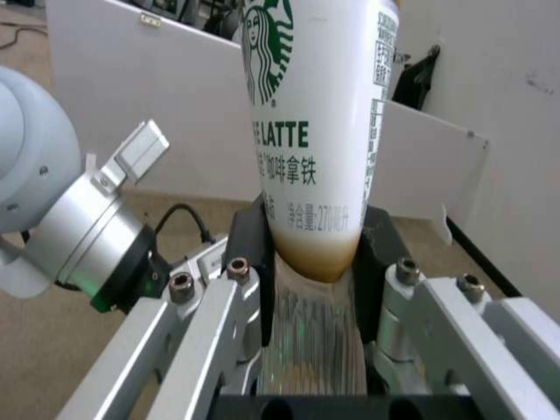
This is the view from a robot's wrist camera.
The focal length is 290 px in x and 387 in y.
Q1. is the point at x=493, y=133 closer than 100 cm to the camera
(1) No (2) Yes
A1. (1) No

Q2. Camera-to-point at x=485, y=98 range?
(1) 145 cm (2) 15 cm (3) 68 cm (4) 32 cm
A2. (1) 145 cm

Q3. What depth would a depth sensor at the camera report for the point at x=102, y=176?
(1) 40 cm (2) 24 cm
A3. (2) 24 cm

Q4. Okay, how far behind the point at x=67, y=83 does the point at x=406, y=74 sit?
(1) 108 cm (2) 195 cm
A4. (1) 108 cm

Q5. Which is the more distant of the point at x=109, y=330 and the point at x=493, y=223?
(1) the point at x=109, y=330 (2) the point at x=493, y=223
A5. (2) the point at x=493, y=223

